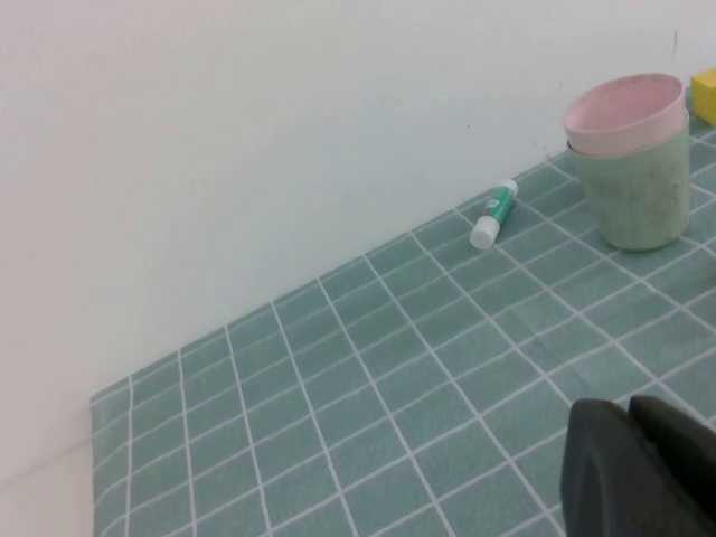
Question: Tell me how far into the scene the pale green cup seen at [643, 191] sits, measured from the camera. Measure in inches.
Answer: 17.9

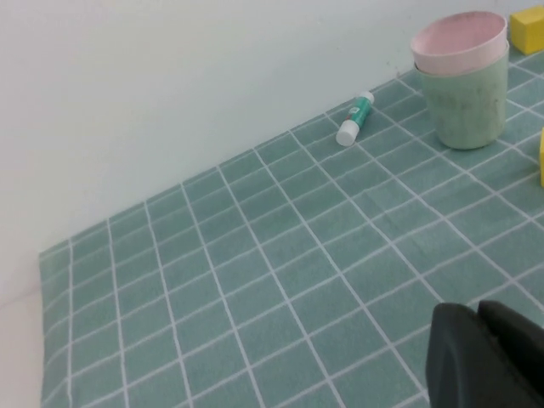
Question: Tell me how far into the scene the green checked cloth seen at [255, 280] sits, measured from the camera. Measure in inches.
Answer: 17.9

